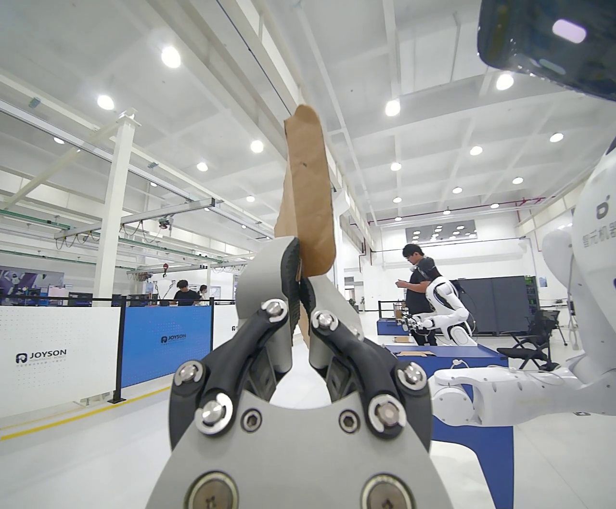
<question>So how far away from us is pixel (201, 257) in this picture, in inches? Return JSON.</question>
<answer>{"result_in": 266.4}</answer>
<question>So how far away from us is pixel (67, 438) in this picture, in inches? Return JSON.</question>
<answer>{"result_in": 60.3}</answer>
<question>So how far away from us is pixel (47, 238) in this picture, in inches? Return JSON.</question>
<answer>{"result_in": 204.0}</answer>
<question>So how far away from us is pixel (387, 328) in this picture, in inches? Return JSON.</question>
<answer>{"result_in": 111.9}</answer>
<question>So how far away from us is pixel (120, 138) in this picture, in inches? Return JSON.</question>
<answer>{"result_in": 111.0}</answer>
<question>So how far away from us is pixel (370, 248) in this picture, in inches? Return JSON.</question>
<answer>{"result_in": 327.1}</answer>
